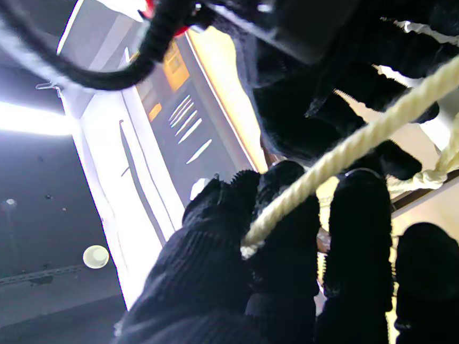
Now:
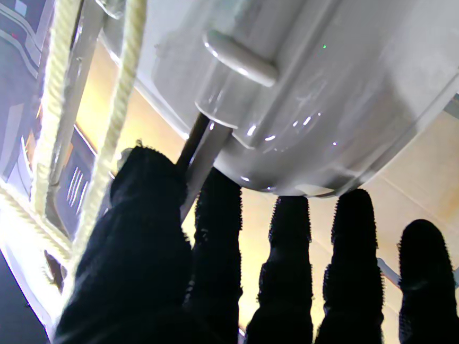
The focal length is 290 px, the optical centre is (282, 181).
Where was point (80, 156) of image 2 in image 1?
[195, 88]
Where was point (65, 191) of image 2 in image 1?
[167, 112]
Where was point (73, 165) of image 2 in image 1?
[186, 93]
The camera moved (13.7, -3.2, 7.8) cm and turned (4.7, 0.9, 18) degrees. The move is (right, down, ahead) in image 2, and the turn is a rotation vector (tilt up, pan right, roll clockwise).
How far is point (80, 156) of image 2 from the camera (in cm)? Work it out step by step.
In image 1: (195, 88)
Lens distortion: small
With the camera's turn undone = (195, 88) rotated by (-4.7, -0.9, -18) degrees = (171, 144)
Disparity in x = 171 - 80 = 91 px
Pixels from centre = 171 - 282 = -111 px
Depth = (focal length * move right - pixels from centre * move ahead) / disparity = (290 * 13.7 - (-111) * 7.8) / 91 = (3973 - (-865.8)) / 91 = 4838.8 / 91 = 53.2 cm
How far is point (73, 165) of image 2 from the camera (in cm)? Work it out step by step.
In image 1: (186, 93)
Lens distortion: small
With the camera's turn undone = (186, 93) rotated by (-4.7, -0.9, -18) degrees = (164, 152)
Disparity in x = 164 - 73 = 91 px
Pixels from centre = 164 - 282 = -118 px
Depth = (focal length * move right - pixels from centre * move ahead) / disparity = (290 * 13.7 - (-118) * 7.8) / 91 = (3973 - (-920.4)) / 91 = 4893.4 / 91 = 53.8 cm
